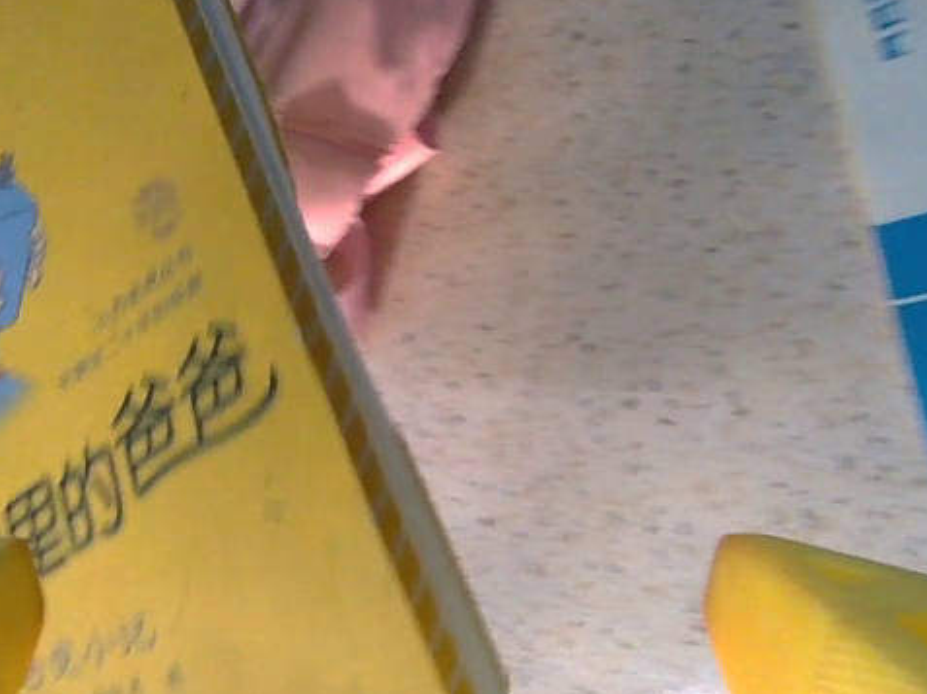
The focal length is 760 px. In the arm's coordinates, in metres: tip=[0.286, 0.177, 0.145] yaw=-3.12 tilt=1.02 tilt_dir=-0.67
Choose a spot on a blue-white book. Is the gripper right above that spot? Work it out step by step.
Blue-white book: pixel (922, 170)
Going straight down, the gripper lands at: (824, 478)
Gap right in the picture ≈ 0.025 m
Gap up in the picture ≈ 0.067 m
Picture right, in the arm's axes = (cos(yaw), sin(yaw)) = (cos(-3.12), sin(-3.12)) = (-1.000, -0.022)
Picture up, in the arm's axes = (-sin(yaw), cos(yaw)) = (0.022, -1.000)
Move = gap right × picture right + gap up × picture up = 0.025 × (-1.000, -0.022) + 0.067 × (0.022, -1.000) = (-0.024, -0.068) m
New position = tip + move = (0.286, 0.177) + (-0.024, -0.068) = (0.262, 0.109) m
Length of the move = √((-0.024)² + (-0.068)²) = 0.072 m
Lined up (within 0.02 m)? 0.072 ≥ 0.02, so no
